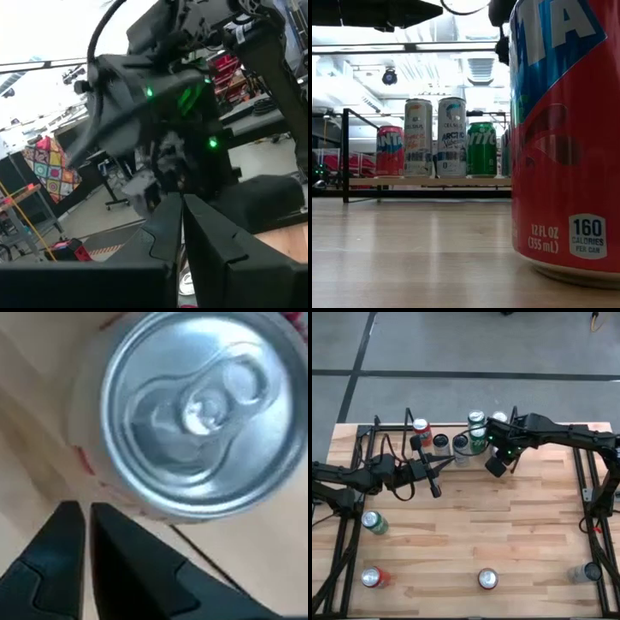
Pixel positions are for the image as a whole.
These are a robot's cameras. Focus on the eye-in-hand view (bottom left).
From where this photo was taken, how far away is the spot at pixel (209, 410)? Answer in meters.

about 0.116 meters

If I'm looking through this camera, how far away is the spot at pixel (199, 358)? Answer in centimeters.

about 11.4 centimeters

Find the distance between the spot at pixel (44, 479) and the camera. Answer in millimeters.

about 273 millimeters

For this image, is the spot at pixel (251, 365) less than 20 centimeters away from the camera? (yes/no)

yes

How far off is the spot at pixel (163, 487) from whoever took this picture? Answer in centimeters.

about 11.7 centimeters

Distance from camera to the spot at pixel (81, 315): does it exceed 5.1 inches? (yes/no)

yes

